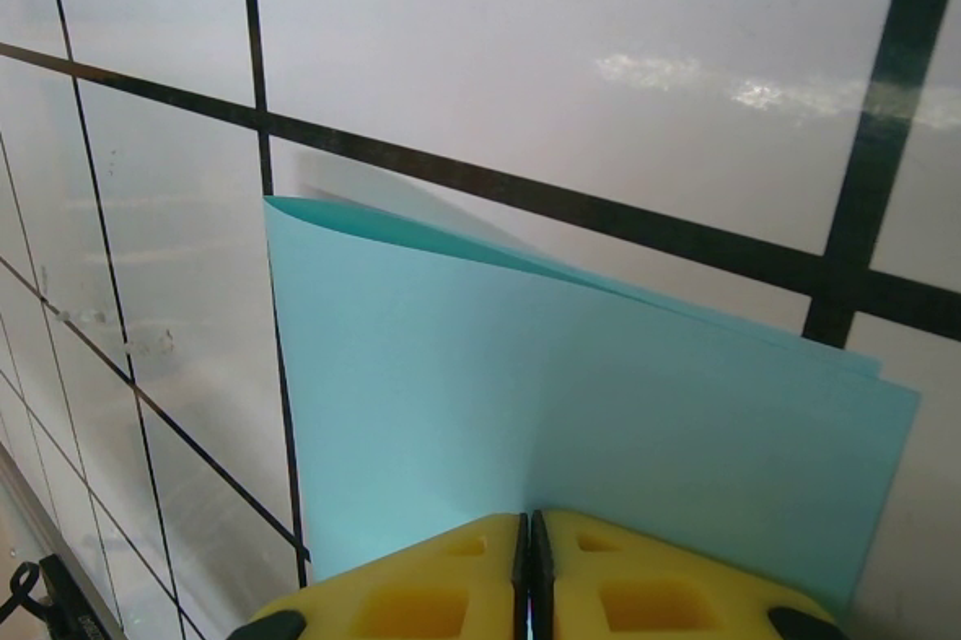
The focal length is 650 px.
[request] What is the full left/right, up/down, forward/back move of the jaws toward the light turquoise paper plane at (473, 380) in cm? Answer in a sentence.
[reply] The fingertips need to go 0.9 centimeters to the left, 2.2 centimeters up and 0.9 centimeters forward.
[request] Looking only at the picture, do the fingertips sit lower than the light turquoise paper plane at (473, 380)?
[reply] Yes.
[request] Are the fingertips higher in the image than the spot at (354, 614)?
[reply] Yes.
